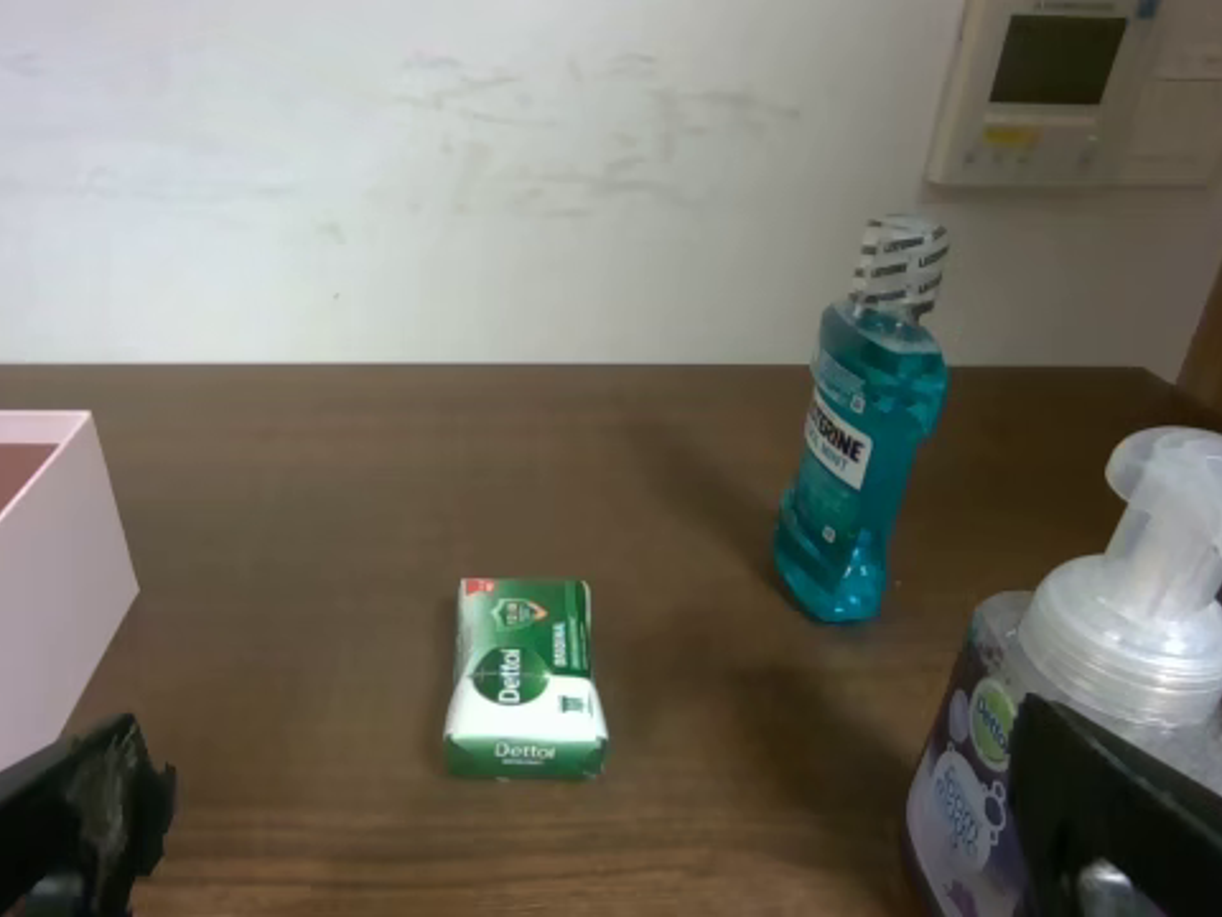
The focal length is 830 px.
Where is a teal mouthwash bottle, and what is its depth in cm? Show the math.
Pixel: (879, 365)
Edges: (828, 619), (912, 217)
Apparent size = √((912 − 828)² + (619 − 217)²) = 411 px
Physical size ≈ 17.6 cm
Depth = focal length × physical size ÷ apparent size = 830 × 17.6 ÷ 411 = 35.5 cm
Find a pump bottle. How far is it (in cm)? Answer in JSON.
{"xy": [1118, 645], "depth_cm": 19.2}
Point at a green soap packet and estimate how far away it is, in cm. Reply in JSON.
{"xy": [523, 729], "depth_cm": 28.5}
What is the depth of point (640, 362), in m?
0.64
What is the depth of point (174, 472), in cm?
47.5
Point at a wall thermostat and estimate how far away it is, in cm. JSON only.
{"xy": [1101, 85], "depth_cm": 56.1}
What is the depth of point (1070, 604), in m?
0.20
